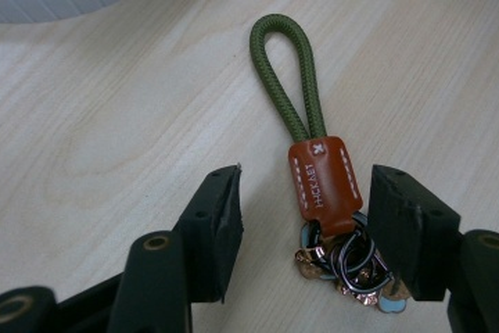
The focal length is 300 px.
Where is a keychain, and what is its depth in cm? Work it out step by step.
Location: (337, 255)
Edges: (253, 26), (361, 302)
Size in the image = √((361 - 253)² + (302 - 26)²) = 296 px
Real size ≈ 13.2 cm
Distance = focal length · real size / size in the image = 300 · 13.2 / 296 = 13.4 cm
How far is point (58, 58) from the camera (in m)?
0.13
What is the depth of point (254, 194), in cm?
13.3
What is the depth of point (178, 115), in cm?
13.5
